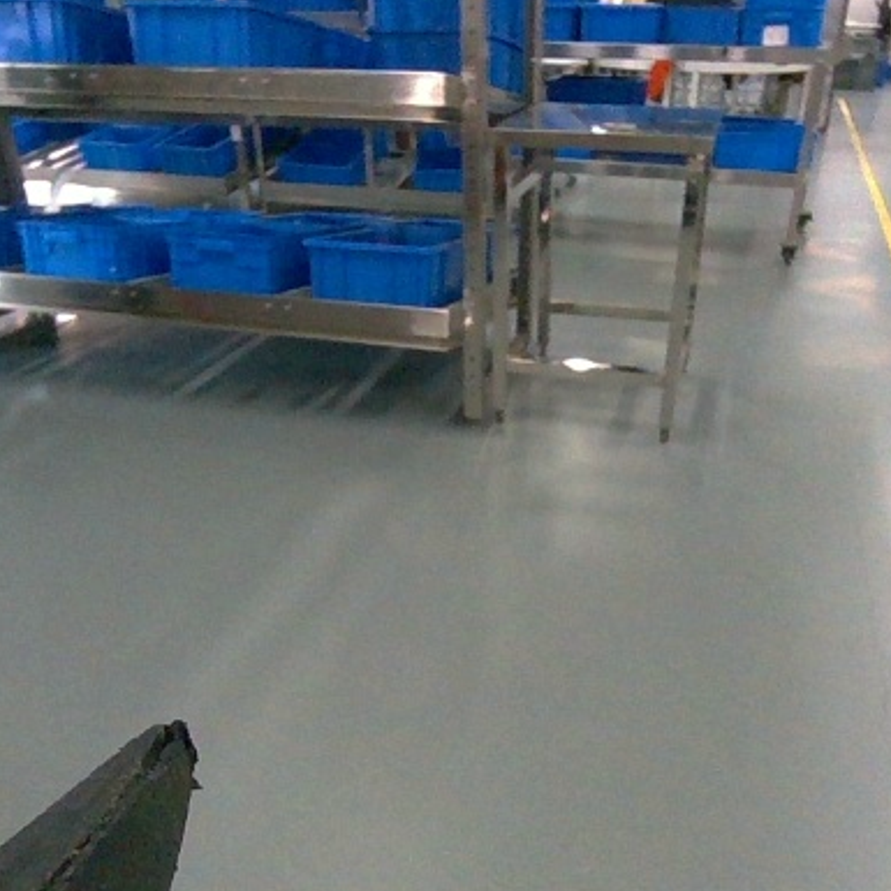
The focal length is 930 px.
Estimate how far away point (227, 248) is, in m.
2.451
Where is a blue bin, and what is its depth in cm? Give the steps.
Location: (410, 260)
Edge pixels: (311, 263), (464, 263)
Size in the image = 464 - 311 = 153 px
Physical size ≈ 39.2 cm
Distance = focal length · physical size / size in the image = 930 · 39.2 / 153 = 238.3 cm
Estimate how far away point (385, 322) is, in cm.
235.9
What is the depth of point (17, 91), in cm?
232.7
